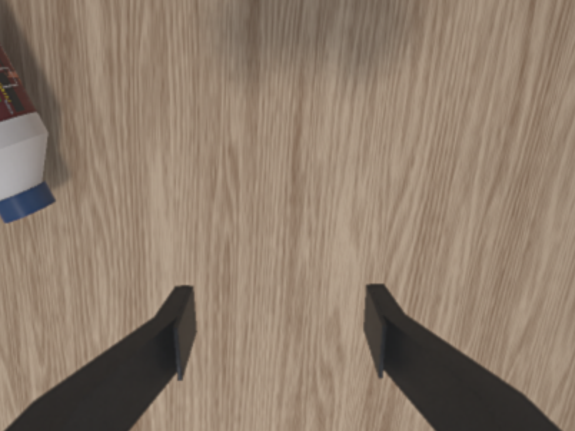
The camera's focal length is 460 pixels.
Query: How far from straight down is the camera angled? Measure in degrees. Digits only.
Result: 19
